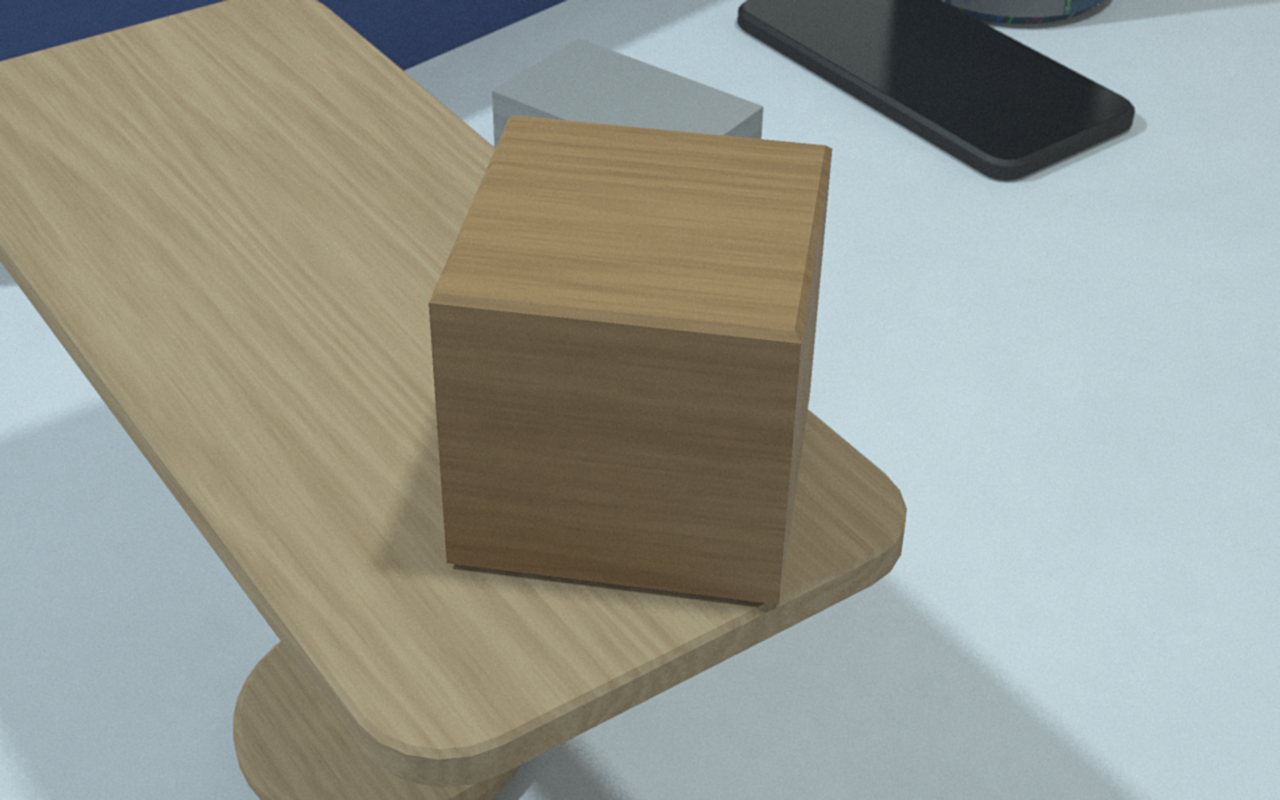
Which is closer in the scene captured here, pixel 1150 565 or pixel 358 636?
pixel 358 636

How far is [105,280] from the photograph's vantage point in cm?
34.7

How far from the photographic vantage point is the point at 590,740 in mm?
427

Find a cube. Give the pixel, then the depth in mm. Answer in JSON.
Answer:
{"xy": [630, 356], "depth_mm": 256}

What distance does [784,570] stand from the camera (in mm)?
288

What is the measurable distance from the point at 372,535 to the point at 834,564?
0.073 meters

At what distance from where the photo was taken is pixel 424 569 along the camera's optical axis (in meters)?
0.287

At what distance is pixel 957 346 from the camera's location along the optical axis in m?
0.547

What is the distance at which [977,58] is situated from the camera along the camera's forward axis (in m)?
0.668

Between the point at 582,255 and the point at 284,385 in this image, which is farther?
the point at 284,385

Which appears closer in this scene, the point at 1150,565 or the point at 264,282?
the point at 264,282

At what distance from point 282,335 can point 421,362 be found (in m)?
0.027

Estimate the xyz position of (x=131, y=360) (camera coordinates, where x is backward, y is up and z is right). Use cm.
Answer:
(-32.8, 0.7, -9.0)

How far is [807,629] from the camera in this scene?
1.495 ft

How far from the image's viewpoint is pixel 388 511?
29.8cm

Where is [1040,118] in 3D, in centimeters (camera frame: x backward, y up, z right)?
(-63.6, 9.6, 13.7)

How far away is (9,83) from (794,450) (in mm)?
221

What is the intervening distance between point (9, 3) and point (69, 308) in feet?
0.795
